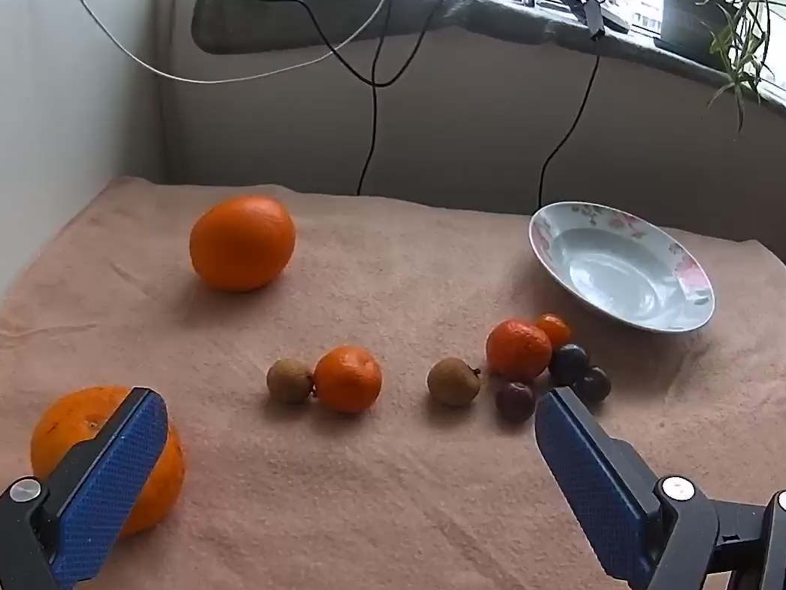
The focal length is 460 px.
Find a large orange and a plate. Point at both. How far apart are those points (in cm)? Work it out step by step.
Large orange: pixel (241, 244), depth: about 29.5 cm
Plate: pixel (605, 253), depth: about 37.9 cm
Gap across the image: about 30.4 cm
Depth gap = 37.9 - 29.5 = 8.4 cm
Straight-line distance = sqrt(gap across the image^2 + depth gap^2) = sqrt(30.4^2 + 8.4^2) = 31.5 cm
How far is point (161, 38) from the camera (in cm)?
48.2
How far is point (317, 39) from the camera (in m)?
0.48
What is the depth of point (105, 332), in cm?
27.2
